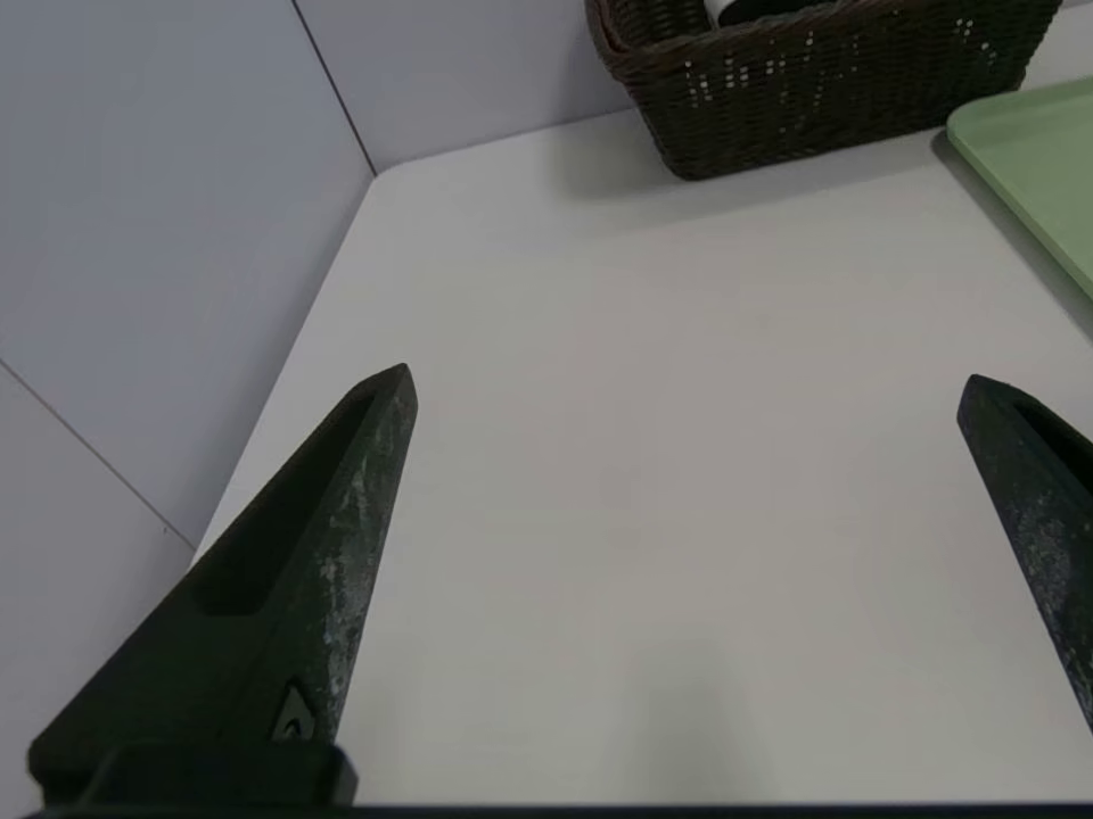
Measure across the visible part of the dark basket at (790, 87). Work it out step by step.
True size ≈ 24.8 cm
Edge pixels: (627, 89), (1012, 89)
Size in pixels = 1012 − 627 = 385 px
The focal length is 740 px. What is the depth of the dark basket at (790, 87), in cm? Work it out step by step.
Distance from the camera = focal length × true size / size in pixels = 740 × 24.8 / 385 = 47.7 cm
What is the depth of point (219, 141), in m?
0.443
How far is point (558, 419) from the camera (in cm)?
35.4
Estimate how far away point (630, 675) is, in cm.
24.9
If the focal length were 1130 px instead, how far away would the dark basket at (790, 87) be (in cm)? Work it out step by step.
Distance from the camera = focal length × true size / size in pixels = 1130 × 24.8 / 385 = 72.8 cm
